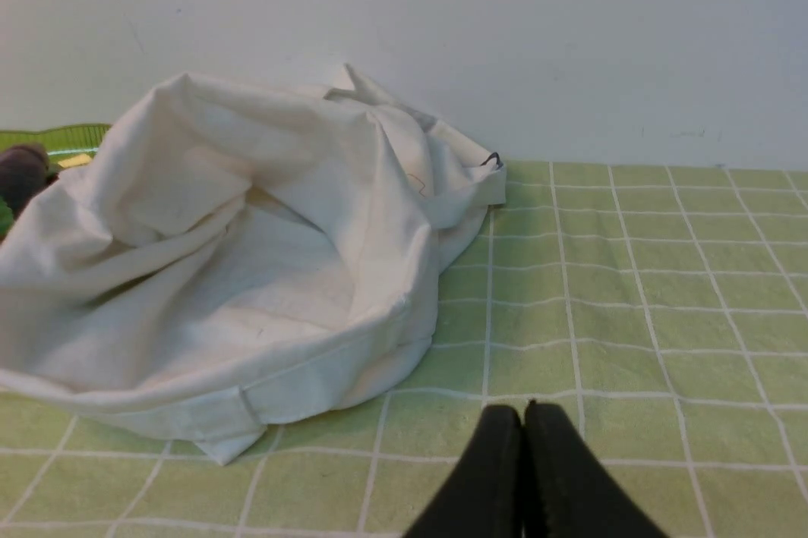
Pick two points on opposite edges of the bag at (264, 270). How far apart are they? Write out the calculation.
True size ≈ 17.8 cm
Edges: (66, 170), (425, 352)
Size in the image = √((425 − 66)² + (352 − 170)²) = 402 px
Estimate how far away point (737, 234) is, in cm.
46.4
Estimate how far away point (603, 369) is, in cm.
34.7
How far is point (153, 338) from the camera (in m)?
0.318
